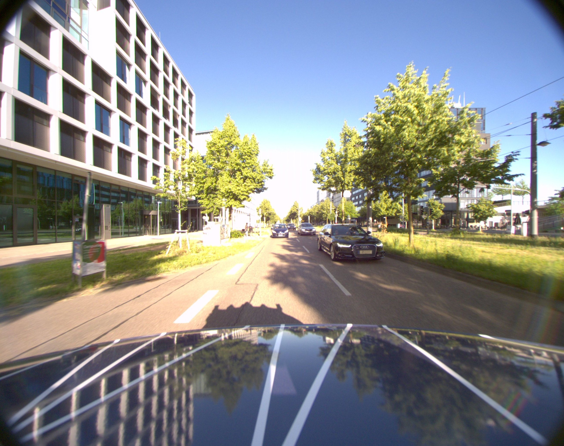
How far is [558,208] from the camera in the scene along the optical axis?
139 ft

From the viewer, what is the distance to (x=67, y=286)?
5586 millimetres

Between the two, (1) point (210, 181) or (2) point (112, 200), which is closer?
(1) point (210, 181)

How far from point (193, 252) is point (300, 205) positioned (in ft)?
219

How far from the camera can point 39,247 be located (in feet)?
47.9

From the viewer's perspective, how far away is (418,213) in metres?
23.0

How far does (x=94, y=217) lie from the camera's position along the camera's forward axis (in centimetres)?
2129

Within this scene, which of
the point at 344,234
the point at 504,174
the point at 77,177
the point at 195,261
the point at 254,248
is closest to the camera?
the point at 195,261

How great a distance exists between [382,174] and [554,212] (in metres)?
63.9

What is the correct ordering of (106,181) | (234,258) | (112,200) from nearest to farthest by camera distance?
(234,258), (106,181), (112,200)

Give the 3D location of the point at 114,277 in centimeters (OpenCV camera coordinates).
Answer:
(-542, 168, 636)

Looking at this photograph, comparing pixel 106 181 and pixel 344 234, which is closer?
pixel 344 234

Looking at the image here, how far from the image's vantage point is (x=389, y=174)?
8.11 metres

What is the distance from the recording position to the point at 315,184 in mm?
20177

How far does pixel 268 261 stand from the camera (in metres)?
8.70

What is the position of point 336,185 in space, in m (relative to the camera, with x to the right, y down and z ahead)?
(4.67, -3.50, 17.37)

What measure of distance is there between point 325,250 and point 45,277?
10.1 metres

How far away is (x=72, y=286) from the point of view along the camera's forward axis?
5.25 m

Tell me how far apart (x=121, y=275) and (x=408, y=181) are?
11748 millimetres

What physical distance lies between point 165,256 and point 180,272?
2892 millimetres

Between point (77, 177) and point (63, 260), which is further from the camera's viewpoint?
point (77, 177)

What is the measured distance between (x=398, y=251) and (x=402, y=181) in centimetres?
298

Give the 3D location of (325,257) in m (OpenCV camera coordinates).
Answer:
(1.93, 1.51, 9.12)
